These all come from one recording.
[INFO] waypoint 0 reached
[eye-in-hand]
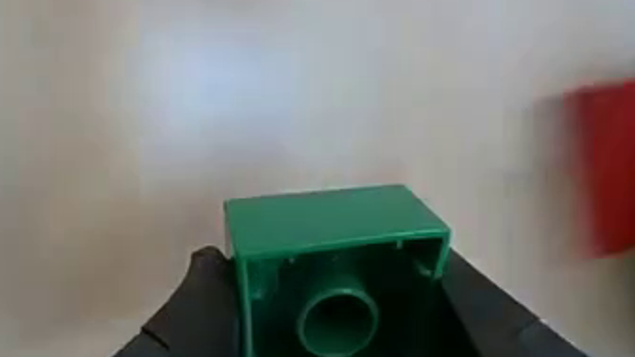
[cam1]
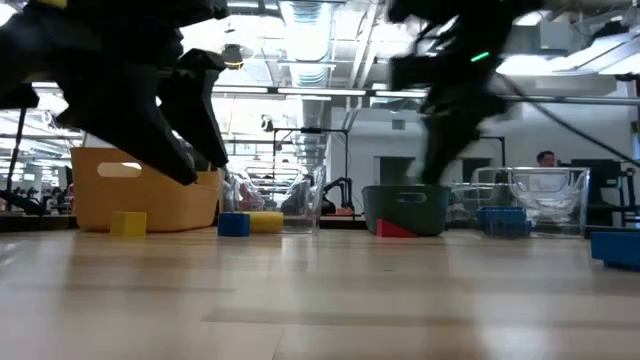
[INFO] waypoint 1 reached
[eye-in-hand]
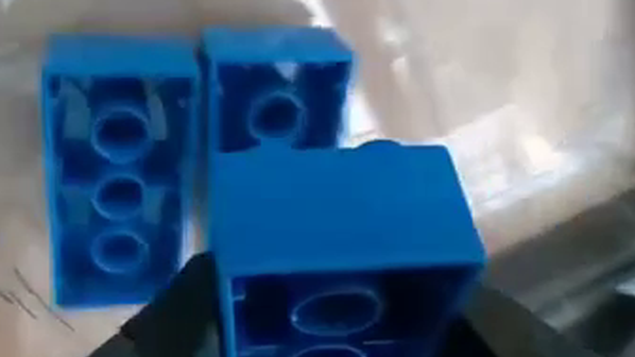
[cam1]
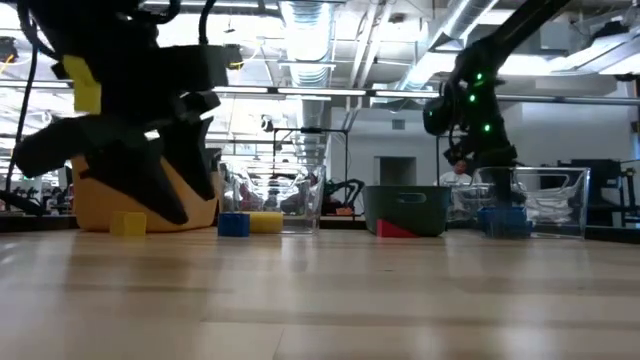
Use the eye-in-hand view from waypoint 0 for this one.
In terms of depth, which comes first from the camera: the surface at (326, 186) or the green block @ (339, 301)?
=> The green block @ (339, 301)
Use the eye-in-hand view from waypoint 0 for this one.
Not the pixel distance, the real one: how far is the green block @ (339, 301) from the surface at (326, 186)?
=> 0.11 m
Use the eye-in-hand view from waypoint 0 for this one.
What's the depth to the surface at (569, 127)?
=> 0.23 m
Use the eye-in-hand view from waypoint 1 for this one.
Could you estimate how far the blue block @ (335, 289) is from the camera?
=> 0.08 m
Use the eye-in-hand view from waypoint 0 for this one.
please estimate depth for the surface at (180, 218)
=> 0.18 m
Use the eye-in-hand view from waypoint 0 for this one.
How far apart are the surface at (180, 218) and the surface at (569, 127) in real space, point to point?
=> 0.15 m
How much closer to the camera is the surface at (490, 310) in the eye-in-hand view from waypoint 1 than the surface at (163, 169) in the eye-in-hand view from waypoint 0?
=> 0.10 m
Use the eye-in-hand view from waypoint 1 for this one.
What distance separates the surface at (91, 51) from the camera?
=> 0.14 m
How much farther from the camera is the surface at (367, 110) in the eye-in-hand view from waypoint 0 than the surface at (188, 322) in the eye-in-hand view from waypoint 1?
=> 0.13 m
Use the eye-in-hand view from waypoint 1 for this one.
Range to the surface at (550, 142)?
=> 0.22 m
